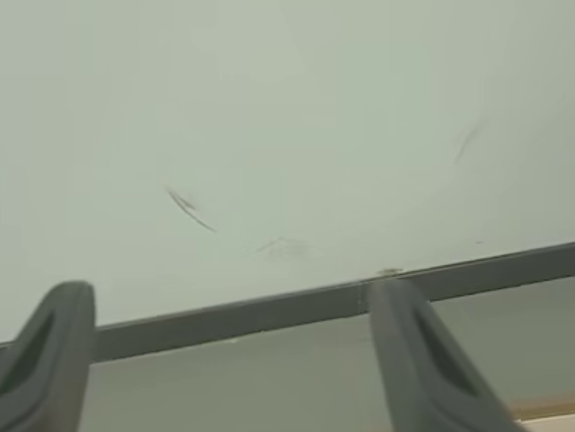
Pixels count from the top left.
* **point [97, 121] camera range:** 22.0 inches
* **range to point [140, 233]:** 25.1 inches
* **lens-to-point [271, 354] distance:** 27.6 inches
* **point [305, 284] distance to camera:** 28.4 inches
